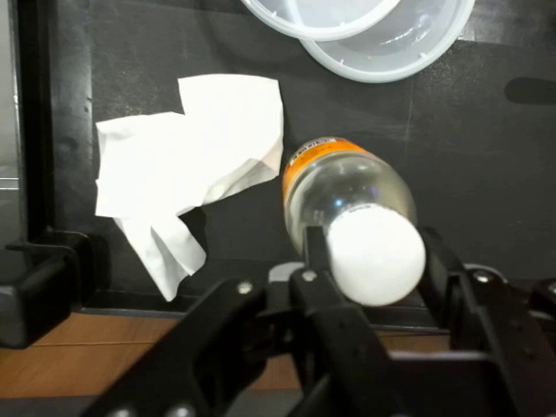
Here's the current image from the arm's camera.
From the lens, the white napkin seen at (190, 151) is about 0.270m away.
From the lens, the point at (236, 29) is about 0.266m away.
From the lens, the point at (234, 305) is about 0.110m away.
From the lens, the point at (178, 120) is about 0.274m away.
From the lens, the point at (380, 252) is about 0.144m away.
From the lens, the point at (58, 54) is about 0.271m away.
